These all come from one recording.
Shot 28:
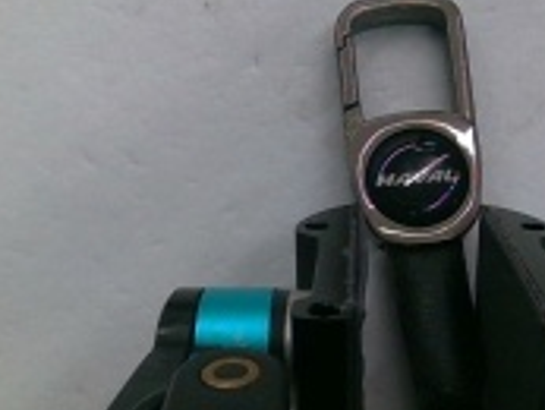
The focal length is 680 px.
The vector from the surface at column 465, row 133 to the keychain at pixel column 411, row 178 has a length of 1 centimetre.
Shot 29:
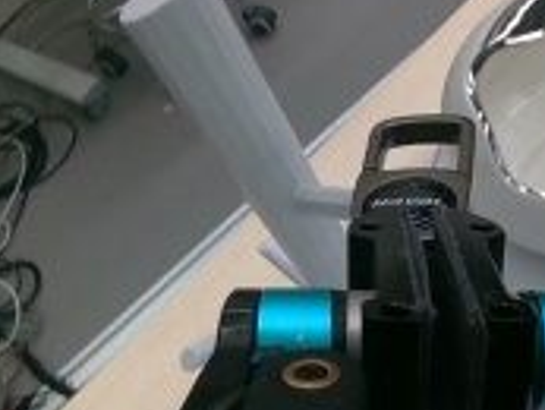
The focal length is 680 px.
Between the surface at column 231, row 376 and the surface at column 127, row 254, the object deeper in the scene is the surface at column 127, row 254.
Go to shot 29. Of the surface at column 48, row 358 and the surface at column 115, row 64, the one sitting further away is the surface at column 115, row 64.
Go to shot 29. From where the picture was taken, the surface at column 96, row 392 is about 42 centimetres away.
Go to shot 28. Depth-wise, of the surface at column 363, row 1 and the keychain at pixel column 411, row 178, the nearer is the keychain at pixel column 411, row 178.
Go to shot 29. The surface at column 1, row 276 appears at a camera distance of 140 centimetres.
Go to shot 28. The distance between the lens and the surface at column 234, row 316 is 8 centimetres.
